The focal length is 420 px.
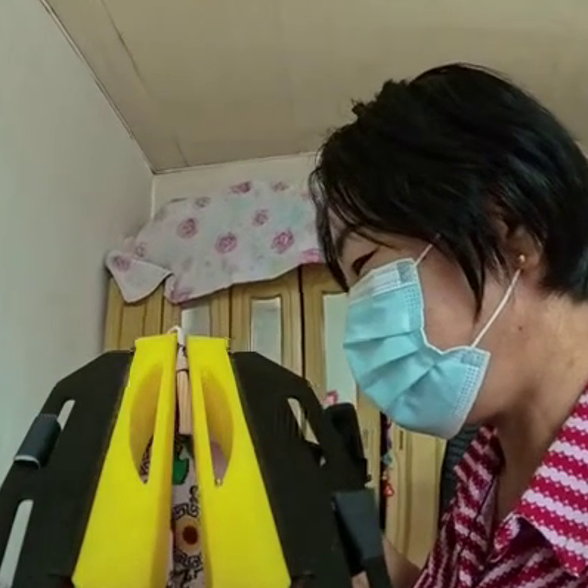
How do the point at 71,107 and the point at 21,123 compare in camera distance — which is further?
the point at 71,107

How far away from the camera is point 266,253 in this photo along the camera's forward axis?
2394mm

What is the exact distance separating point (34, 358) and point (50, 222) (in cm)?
73.3

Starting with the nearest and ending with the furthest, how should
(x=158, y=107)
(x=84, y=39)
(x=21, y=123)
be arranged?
1. (x=21, y=123)
2. (x=84, y=39)
3. (x=158, y=107)

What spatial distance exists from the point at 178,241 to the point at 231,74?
3.785 ft

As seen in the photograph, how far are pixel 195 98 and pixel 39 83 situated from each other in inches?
43.41

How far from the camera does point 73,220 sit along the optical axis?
2125 millimetres

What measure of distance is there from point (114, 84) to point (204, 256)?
136.4 centimetres

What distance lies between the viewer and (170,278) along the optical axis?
2.425 meters

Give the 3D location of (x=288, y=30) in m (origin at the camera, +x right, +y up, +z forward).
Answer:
(0.052, 1.561, 2.255)

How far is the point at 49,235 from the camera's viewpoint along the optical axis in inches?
74.70

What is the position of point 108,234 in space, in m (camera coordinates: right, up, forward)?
(-1.183, 0.418, 2.515)

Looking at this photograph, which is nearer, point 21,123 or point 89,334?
point 21,123

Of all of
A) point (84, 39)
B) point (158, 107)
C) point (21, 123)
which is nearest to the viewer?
point (21, 123)

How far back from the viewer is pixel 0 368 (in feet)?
4.889

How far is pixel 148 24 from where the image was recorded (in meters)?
2.101

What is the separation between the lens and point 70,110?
6.975ft

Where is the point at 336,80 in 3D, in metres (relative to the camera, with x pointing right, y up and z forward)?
(0.333, 1.393, 2.609)

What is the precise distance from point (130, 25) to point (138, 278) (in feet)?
5.134

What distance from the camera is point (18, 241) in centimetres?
165.6

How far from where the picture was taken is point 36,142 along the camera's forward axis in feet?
5.946

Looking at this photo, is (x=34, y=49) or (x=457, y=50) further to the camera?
(x=457, y=50)

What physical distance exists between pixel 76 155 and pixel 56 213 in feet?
1.457
